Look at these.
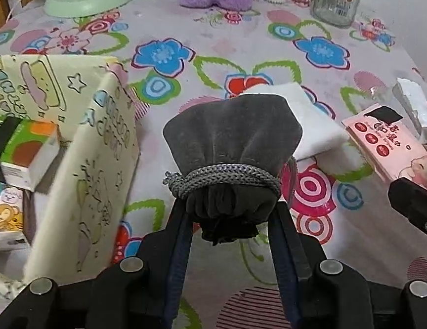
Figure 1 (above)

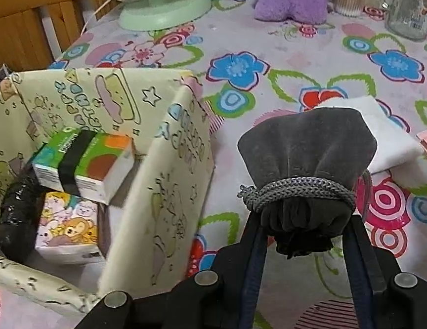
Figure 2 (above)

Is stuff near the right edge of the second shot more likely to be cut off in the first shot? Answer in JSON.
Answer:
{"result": "no"}
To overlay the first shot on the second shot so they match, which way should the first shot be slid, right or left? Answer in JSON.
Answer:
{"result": "right"}
